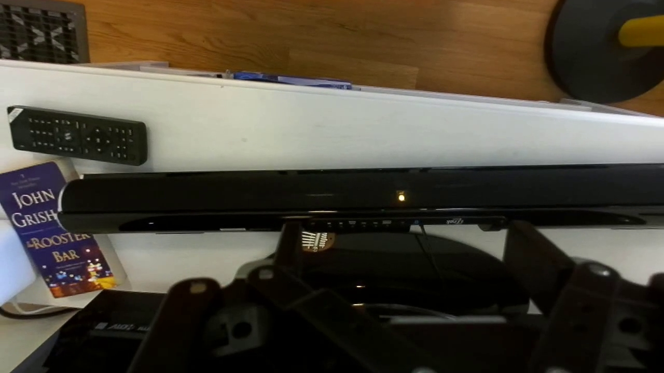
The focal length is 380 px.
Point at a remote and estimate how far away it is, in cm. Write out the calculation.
Position in the image: (78, 135)
Edges: (10, 126), (147, 145)
Apparent size = √((147 − 10)² + (145 − 126)²) = 138 px
True size ≈ 16.7 cm
Distance = focal length × true size / apparent size = 380 × 16.7 / 138 = 46.0 cm
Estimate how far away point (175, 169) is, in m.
0.510
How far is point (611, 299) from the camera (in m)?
0.095
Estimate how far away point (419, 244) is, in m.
0.526
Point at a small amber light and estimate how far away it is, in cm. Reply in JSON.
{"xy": [402, 197], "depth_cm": 43.0}
